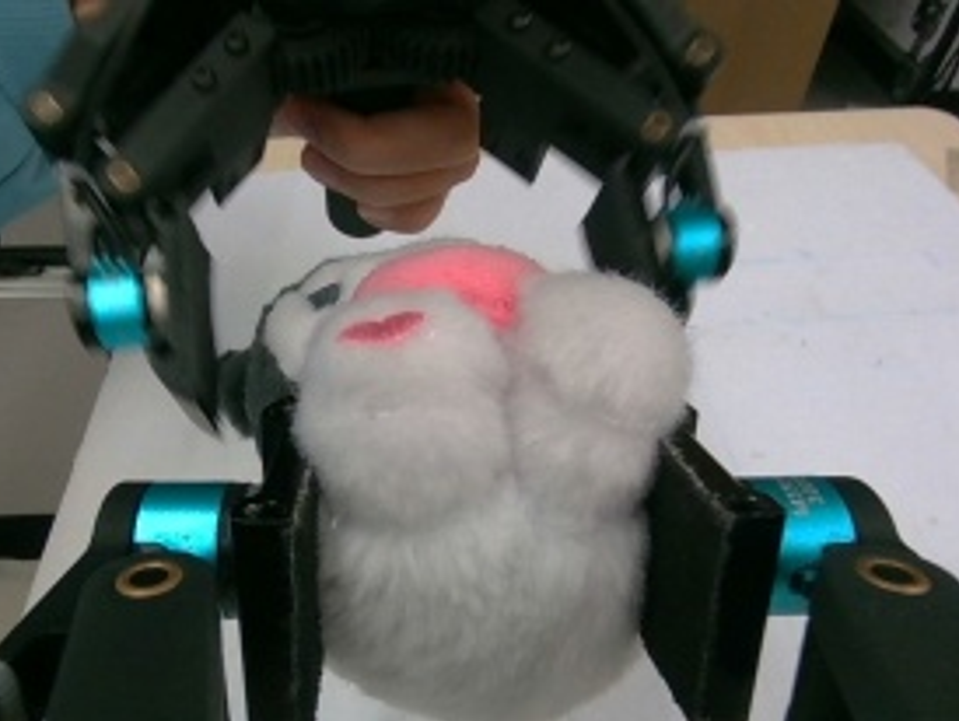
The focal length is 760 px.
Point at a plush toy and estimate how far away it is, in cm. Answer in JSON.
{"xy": [488, 376], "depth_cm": 9.1}
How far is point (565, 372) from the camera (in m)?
0.090
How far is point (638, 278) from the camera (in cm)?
14.5
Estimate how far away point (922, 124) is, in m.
0.581
